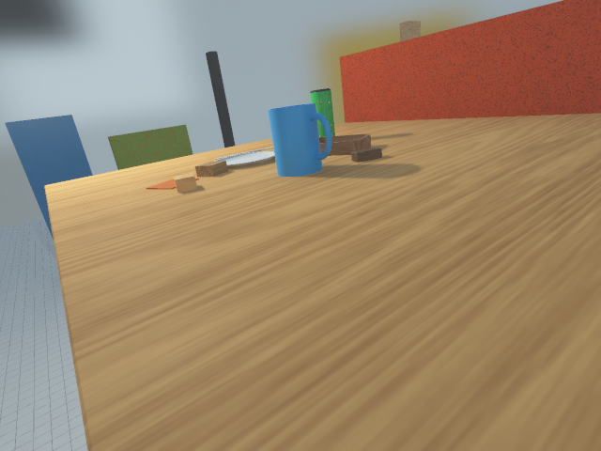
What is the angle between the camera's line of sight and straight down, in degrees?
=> 70
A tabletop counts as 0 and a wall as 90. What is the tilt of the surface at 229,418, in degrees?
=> 0
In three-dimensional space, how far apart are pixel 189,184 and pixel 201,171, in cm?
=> 11.1
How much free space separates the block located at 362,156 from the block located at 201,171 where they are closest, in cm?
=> 25.6
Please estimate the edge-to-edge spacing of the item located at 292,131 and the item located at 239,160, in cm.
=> 10.0
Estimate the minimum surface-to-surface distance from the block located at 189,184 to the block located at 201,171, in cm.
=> 6.2
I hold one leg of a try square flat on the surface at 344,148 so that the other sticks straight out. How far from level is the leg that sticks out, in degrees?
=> 0
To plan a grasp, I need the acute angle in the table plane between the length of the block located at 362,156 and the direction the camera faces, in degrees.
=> 74
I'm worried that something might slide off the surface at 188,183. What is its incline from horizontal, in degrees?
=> 89
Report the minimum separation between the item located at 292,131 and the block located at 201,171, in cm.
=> 13.7
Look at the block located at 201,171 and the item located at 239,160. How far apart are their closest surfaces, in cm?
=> 0.6
